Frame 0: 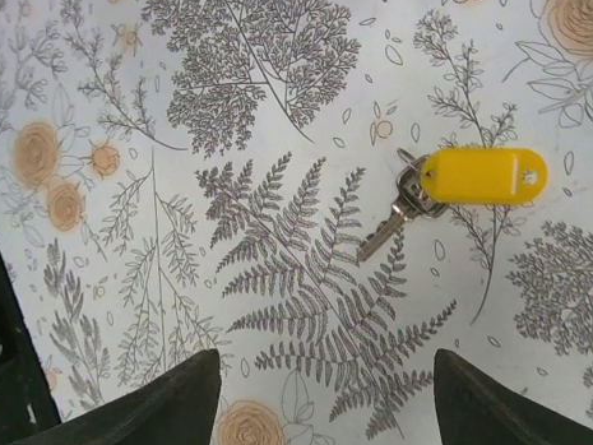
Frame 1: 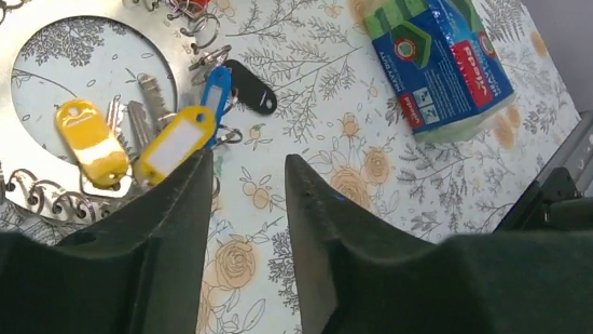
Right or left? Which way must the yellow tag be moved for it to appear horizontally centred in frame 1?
Right.
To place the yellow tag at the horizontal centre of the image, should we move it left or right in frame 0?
Left.
